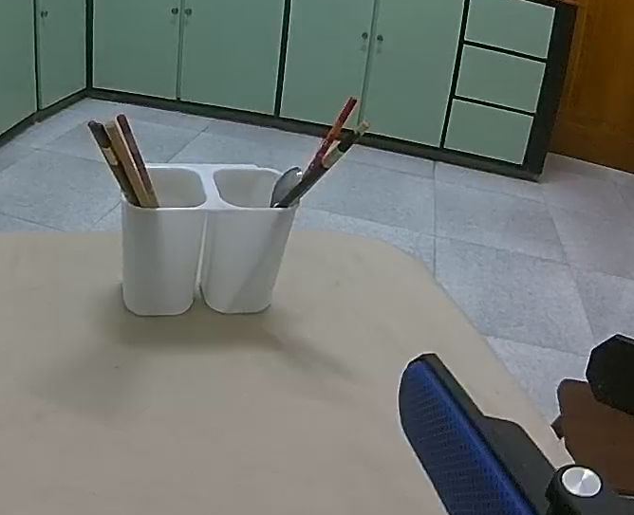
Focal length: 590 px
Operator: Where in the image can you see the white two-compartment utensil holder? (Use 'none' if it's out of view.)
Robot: 209,246
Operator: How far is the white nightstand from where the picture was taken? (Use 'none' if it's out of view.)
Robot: none
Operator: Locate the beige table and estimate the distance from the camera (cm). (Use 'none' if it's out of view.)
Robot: 165,497, 36 centimetres
